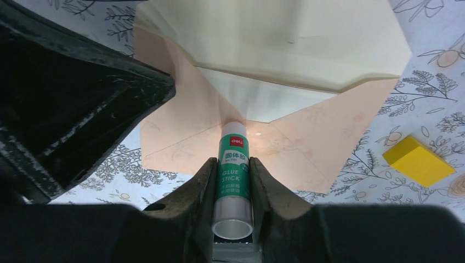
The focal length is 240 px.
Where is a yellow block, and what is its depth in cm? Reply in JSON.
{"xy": [410, 158], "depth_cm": 17.6}
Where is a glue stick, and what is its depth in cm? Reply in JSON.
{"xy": [233, 227], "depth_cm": 11.1}
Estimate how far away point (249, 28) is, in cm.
13.0
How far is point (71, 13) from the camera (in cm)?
12.5
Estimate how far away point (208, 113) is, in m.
0.162
